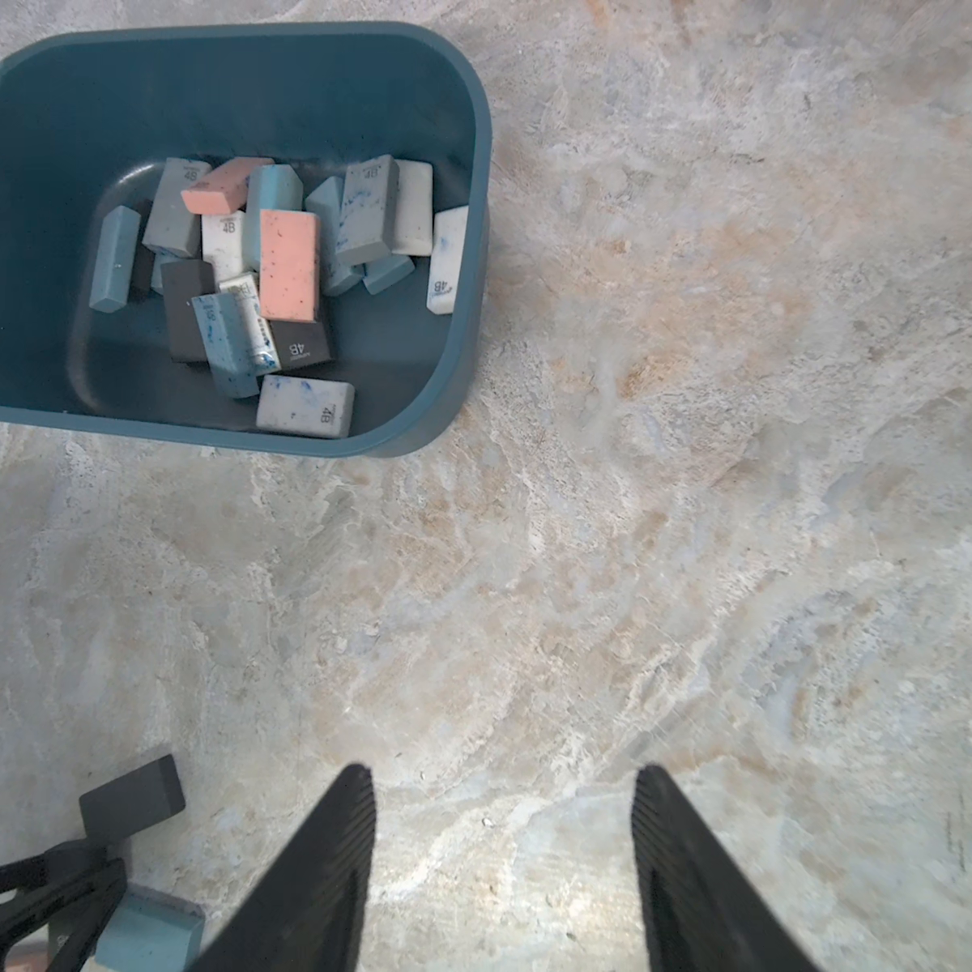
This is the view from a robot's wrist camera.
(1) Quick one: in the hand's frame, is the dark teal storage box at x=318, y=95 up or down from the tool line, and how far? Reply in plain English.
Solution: Shift 4.9 in up to line up.
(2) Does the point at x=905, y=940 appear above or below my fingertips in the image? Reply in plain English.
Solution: The point at x=905, y=940 appears below the fingertips in the image.
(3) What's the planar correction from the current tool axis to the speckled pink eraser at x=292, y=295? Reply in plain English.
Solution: Move 3.9 in left and 1.9 in up to align with the speckled pink eraser at x=292, y=295.
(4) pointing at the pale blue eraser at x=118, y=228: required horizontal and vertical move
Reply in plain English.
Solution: Shift it 7.5 in left and 2.9 in up.
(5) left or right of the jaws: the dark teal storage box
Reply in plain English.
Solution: From what I can see, left.
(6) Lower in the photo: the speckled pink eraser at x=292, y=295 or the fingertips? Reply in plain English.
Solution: The fingertips are lower in the photo.
